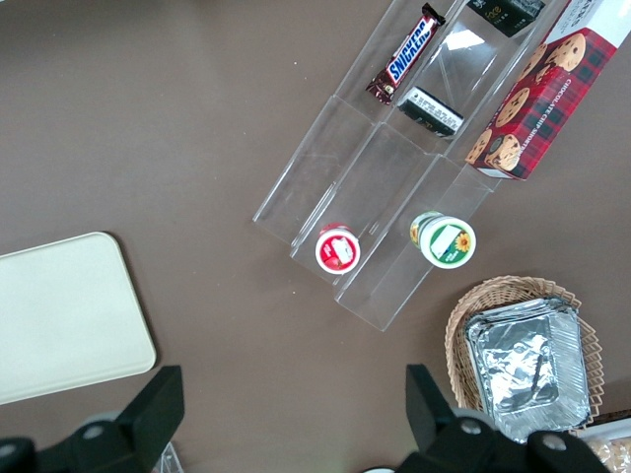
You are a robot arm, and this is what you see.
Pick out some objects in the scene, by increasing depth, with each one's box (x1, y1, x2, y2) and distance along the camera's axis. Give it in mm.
1. white green round container: [410, 211, 476, 269]; 395 mm
2. red white round container: [316, 224, 361, 275]; 424 mm
3. chocolate candy bar: [397, 87, 463, 137]; 459 mm
4. chocolate candy bar: [366, 3, 445, 104]; 502 mm
5. clear plastic tray: [253, 0, 566, 330]; 606 mm
6. round wicker basket: [446, 276, 603, 424]; 620 mm

